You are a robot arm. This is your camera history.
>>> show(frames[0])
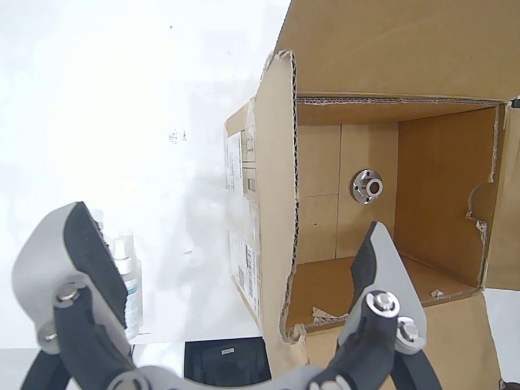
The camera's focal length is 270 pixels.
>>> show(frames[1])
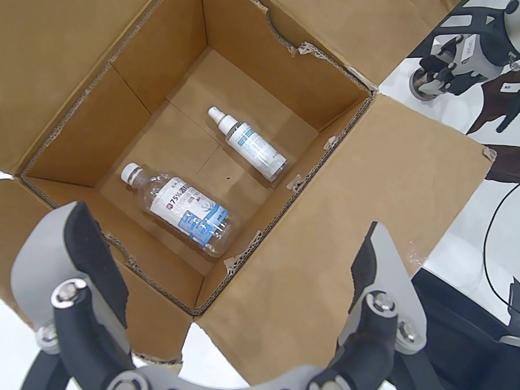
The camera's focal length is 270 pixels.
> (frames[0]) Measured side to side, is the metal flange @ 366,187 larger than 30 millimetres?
Yes.
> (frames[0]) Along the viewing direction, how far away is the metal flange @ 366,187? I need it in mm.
445 millimetres.
